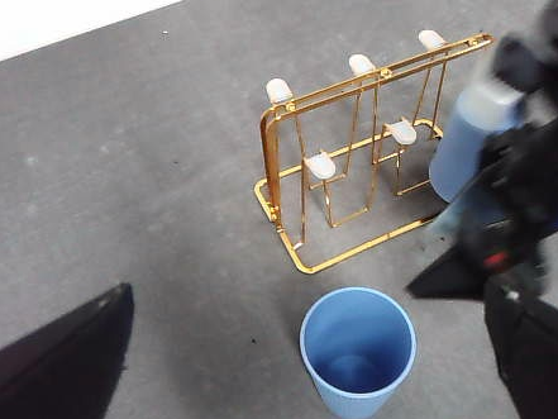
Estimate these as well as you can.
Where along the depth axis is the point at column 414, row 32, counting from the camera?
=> Roughly 78.3 cm
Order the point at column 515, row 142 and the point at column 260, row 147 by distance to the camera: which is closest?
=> The point at column 515, row 142
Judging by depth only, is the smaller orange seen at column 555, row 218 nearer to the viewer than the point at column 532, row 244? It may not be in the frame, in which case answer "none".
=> none
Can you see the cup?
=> Yes
